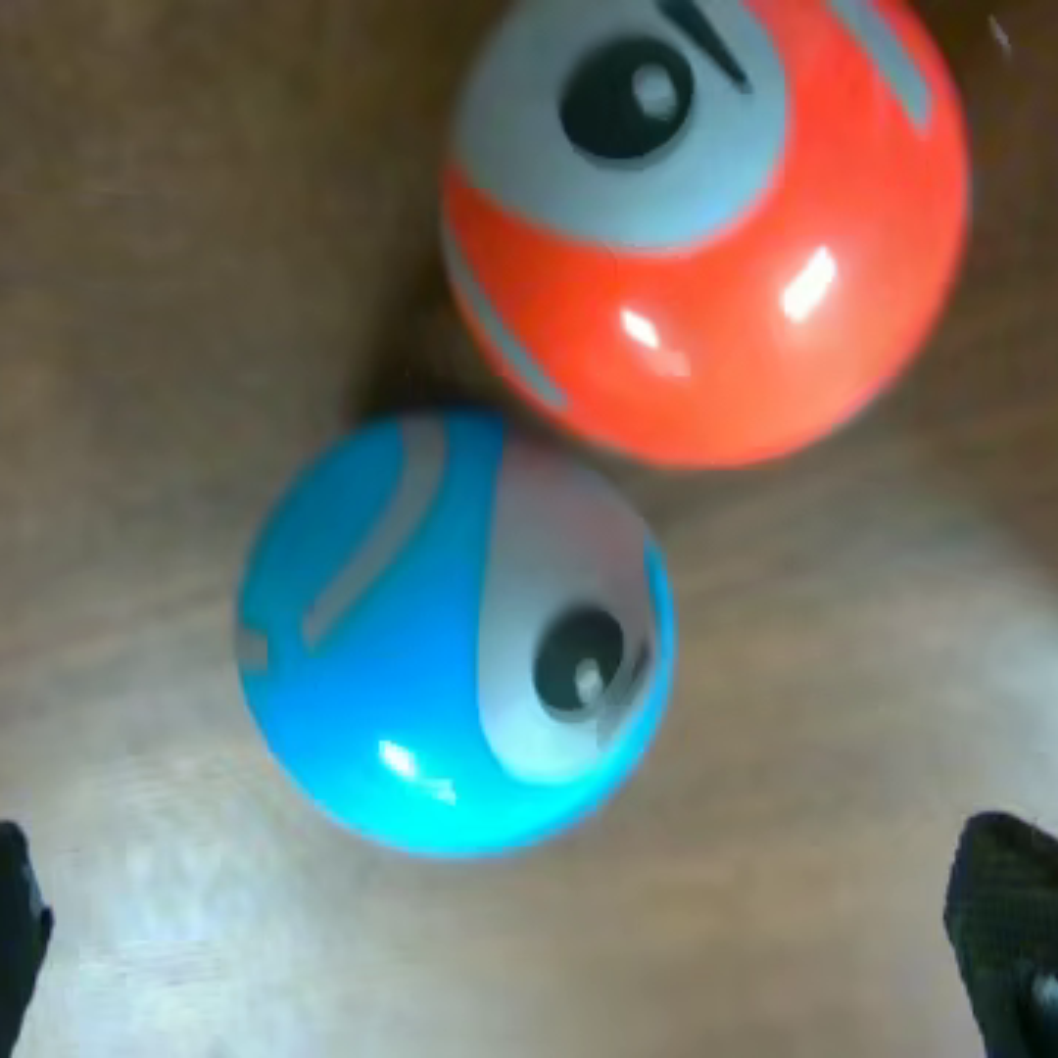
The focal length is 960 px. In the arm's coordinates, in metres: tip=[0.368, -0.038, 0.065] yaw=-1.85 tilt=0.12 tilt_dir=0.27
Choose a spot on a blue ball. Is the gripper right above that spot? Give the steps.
Blue ball: pixel (454, 615)
Spot straight below the gripper: (509, 774)
Error right in the picture: about -0.006 m
Error up in the picture: about 0.019 m
Picture right, in the arm's axes = (cos(yaw), sin(yaw)) = (cos(-1.85), sin(-1.85)) = (-0.276, -0.961)
Picture up, in the arm's axes = (-sin(yaw), cos(yaw)) = (0.961, -0.276)
Move = error right * picture right + error up * picture up = -0.006 * (-0.276, -0.961) + 0.019 * (0.961, -0.276) = (0.020, 0.001) m
Goal = tip + move = (0.368, -0.038) + (0.020, 0.001) = (0.388, -0.037) m
Distance to move = sqrt(0.020^2 + 0.001^2) = 0.02002 m
Lined up (within 0.02 m)? 0.02002 >= 0.02, so no
